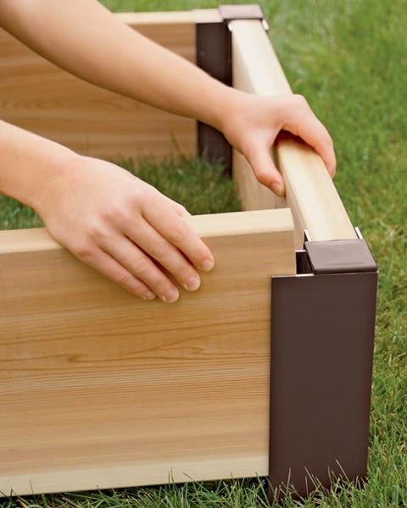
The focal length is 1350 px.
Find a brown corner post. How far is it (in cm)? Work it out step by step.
Location: (322, 367)
Opposite edges: (307, 494), (335, 242)
Span in pixels = √((335 - 307)² + (494 - 242)²) = 254 px
Physical span ≈ 23.8 cm
Distance = focal length · physical span / span in pixels = 1350 · 23.8 / 254 = 126.5 cm
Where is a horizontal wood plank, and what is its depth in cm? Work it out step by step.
Location: (287, 149)
Opposite edges: (238, 20), (326, 239)
Span in pixels = √((326 - 238)² + (239 - 20)²) = 236 px
Physical span ≈ 25.1 cm
Distance = focal length · physical span / span in pixels = 1350 · 25.1 / 236 = 143.6 cm
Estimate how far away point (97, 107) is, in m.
1.938
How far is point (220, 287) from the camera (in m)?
1.240
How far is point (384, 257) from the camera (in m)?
1.806
